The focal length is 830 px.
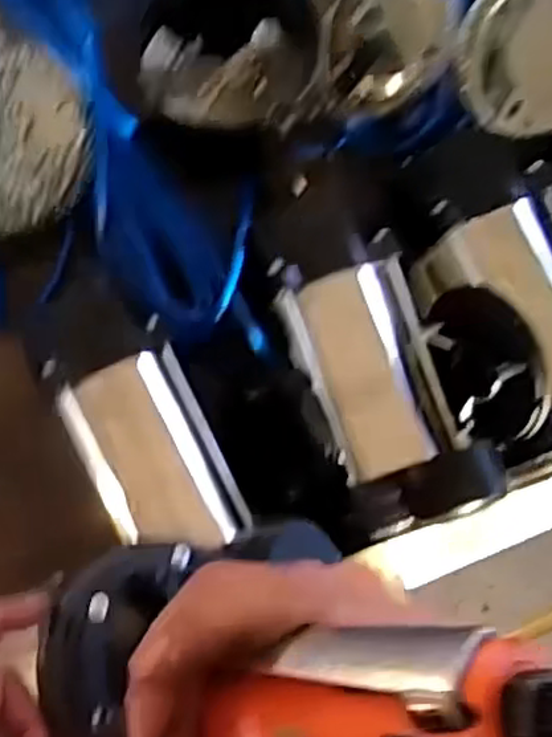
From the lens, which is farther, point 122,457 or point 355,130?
point 355,130

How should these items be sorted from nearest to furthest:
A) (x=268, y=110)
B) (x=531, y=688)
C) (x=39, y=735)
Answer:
(x=531, y=688), (x=39, y=735), (x=268, y=110)

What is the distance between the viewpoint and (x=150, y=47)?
0.622 m

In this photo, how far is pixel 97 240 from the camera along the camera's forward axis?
1.983 feet

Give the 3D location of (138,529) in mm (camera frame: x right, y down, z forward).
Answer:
(-87, 102, 517)

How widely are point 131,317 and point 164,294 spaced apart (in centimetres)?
2.8

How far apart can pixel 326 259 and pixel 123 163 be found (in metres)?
0.158

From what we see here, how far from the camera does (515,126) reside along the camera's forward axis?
655 mm

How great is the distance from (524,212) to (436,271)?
0.066m

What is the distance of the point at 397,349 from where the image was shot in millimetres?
583

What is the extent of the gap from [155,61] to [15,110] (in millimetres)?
105

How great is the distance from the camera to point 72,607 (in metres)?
0.352

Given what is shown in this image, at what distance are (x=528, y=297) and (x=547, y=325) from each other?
22mm

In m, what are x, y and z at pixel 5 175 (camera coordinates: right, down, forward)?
(-0.195, -0.137, 0.608)

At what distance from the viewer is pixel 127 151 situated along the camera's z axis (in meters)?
0.619

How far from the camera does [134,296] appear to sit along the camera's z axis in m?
0.602

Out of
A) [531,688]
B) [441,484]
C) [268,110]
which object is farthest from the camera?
[268,110]

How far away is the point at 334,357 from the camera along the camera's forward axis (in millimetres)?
591

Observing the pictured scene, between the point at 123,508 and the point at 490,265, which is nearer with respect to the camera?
the point at 123,508

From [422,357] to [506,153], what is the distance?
0.510 feet

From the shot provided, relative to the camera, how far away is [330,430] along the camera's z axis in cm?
55.0

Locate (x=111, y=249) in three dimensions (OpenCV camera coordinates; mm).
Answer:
(-118, -83, 605)

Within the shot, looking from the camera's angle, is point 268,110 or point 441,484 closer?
point 441,484
